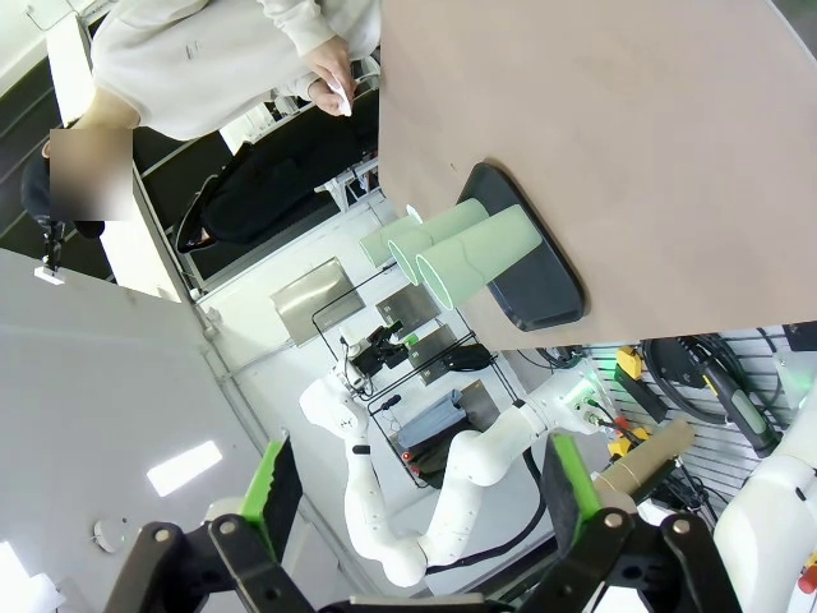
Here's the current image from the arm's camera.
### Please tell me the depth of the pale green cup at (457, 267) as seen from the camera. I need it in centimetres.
56.6

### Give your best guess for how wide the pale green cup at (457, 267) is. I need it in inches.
2.8

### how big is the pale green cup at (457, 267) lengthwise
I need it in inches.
6.5

